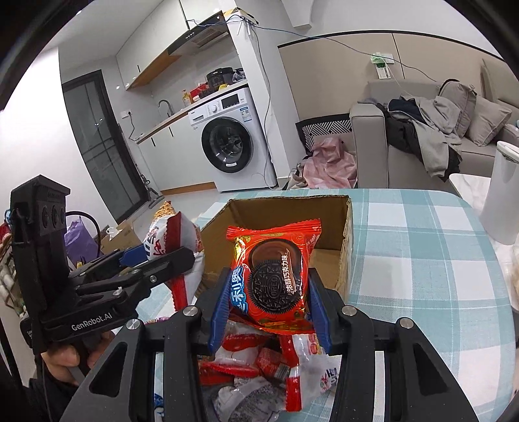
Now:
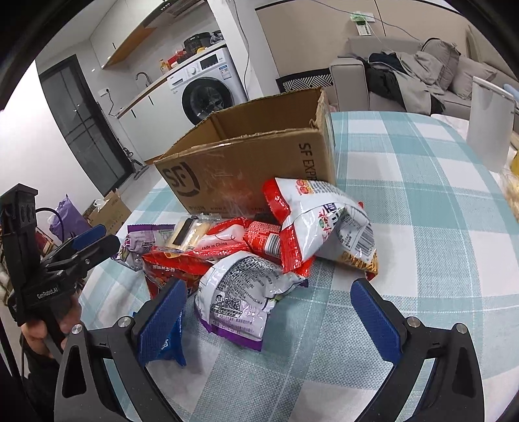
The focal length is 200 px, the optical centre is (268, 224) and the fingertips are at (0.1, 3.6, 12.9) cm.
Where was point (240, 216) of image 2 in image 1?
[254, 332]
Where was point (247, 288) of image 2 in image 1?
[257, 404]
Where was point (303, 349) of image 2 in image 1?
out of view
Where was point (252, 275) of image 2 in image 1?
[262, 397]
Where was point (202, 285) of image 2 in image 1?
[221, 402]
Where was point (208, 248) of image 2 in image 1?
[225, 365]
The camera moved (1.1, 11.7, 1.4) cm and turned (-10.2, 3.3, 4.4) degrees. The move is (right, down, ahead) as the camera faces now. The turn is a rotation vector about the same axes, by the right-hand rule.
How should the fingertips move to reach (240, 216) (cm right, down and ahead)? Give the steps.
Same point in image 1: (254, 332)
Lens distortion: too large to triangulate
Estimated depth ≈ 27.8 cm
Right of the camera = (x − centre x) × depth / focal length = (240 − 268) × 27.8 / 200 = -3.9 cm
Down from the camera = (y − centre y) × depth / focal length = (216 − 224) × 27.8 / 200 = -1.1 cm
Offset = (right, down, depth) − fingertips = (-3.9, -1.1, 27.8) − (0.1, 3.6, 12.9) = (-4.0, -4.7, 14.9) cm
Between the fingers? no
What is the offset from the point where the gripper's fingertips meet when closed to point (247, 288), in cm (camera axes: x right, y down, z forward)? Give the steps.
Same point in image 1: (257, 404)
Lens distortion: too large to triangulate
Estimated depth ≈ 17.2 cm
Right of the camera ≈ -1.9 cm
Down from the camera ≈ 5.8 cm
Offset = (right, down, depth) − fingertips = (-1.9, 5.8, 17.2) − (0.1, 3.6, 12.9) = (-2.0, 2.2, 4.3) cm
Between the fingers? no
